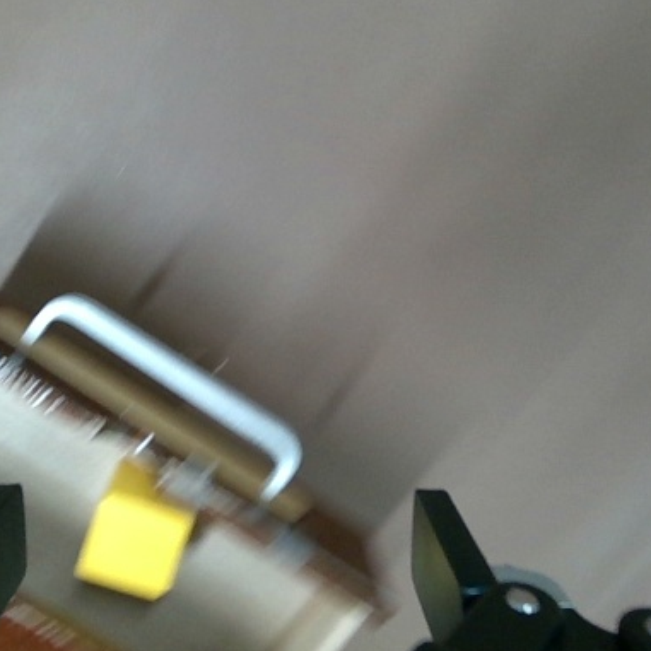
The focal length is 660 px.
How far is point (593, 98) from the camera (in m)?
0.476
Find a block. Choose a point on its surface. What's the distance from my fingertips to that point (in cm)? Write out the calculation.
Where the fingertips would meet: pixel (225, 506), depth ≈ 16.4 cm
Block: pixel (134, 533), depth ≈ 36.2 cm
Ahead = object depth - fingertip depth = 36.2 - 16.4 = 19.8 cm
Right of the fingertips ≈ -6.3 cm
Down from the fingertips ≈ 8.8 cm
Total distance = √(ahead² + right² + down²) = √(19.8² + (-6.3)² + 8.8²) = 22.6 cm
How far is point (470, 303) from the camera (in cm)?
50.4
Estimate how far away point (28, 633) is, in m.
0.334
